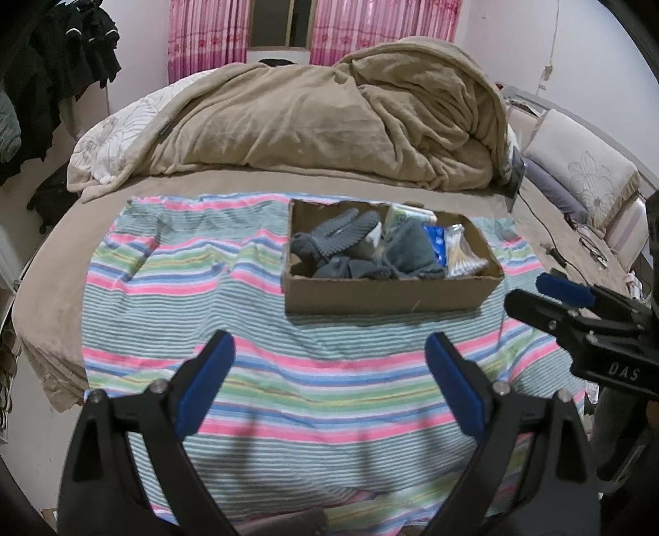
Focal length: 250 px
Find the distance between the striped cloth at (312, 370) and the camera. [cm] 24.5 cm
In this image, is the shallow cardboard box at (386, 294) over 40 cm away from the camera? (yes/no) No
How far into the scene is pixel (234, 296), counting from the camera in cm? 24.4 cm
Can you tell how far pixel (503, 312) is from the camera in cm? 28.9 cm
